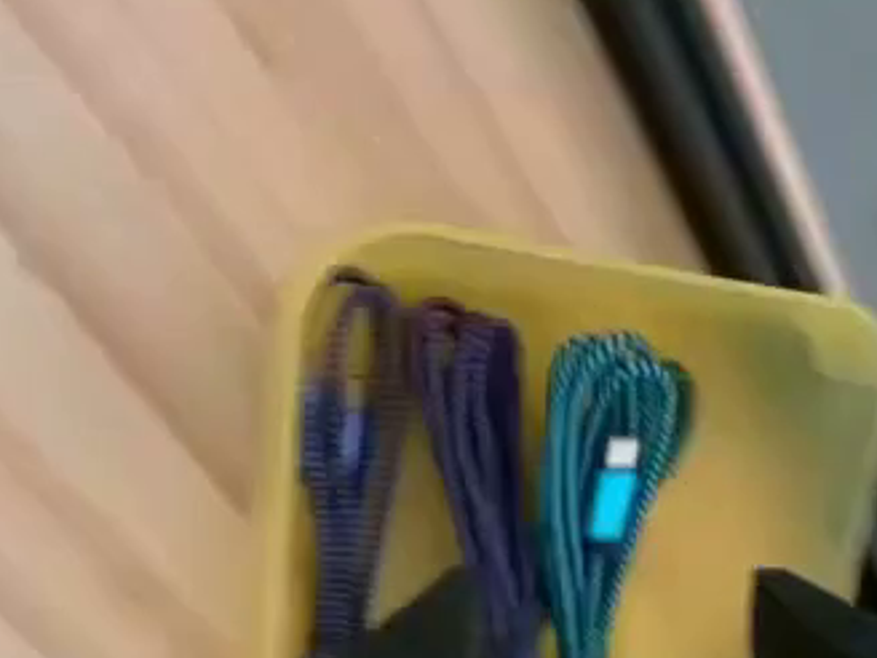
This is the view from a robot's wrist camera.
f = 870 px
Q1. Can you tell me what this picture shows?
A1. A yellow plastic bin on a light wooden surface holds bundled braided cables in dark purple-blue and teal, with dark gripper fingertips at the bottom of the view.

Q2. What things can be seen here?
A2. A yellow bin, bundles of dark purple-blue and teal cable, a light wooden surface, a dark bar-like edge, a grey area and dark gripper tips.

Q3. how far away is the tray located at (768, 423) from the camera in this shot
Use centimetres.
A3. 21.4

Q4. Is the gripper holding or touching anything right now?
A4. It doesn't appear to be holding anything.

